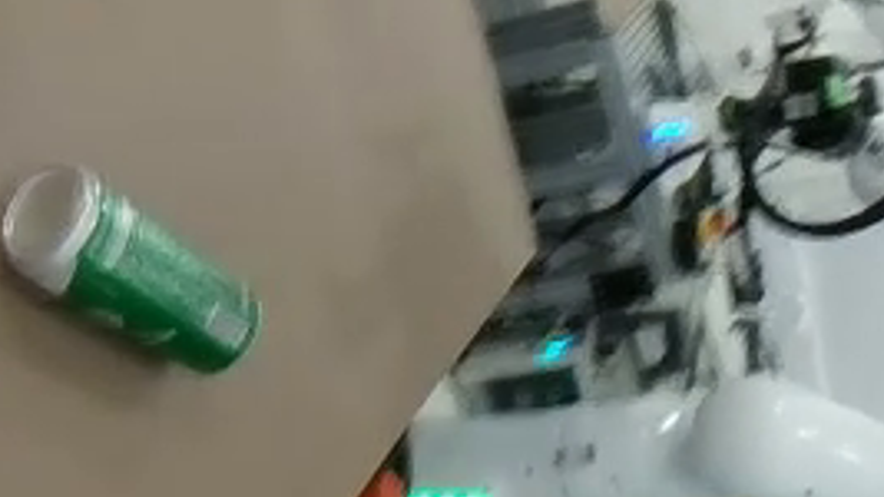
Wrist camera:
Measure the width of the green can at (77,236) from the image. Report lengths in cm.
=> approximately 4.9 cm
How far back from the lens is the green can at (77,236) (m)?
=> approximately 0.464 m
